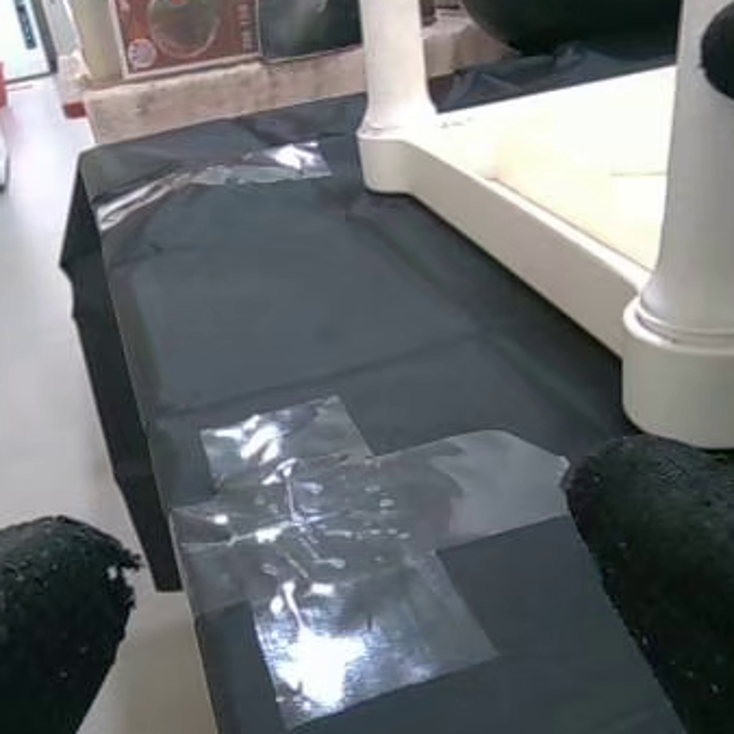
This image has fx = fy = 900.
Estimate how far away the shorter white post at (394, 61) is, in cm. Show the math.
Actual size ≈ 3.5 cm
Edge pixels: (365, 63), (423, 61)
Apparent size = √((423 - 365)² + (63 - 61)²) = 58 px
Depth = focal length × actual size / apparent size = 900 × 3.5 / 58 = 54.3 cm
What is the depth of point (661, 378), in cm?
27.2
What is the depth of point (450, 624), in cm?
23.1
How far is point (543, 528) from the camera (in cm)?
25.8
